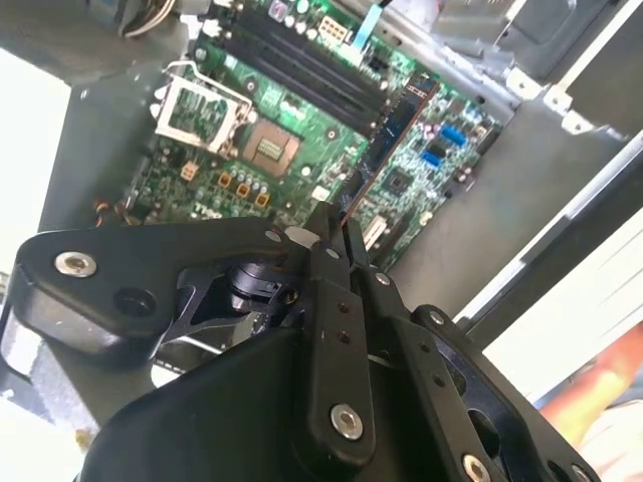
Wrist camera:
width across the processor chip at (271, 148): 40 millimeters.
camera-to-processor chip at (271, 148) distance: 341 millimeters.
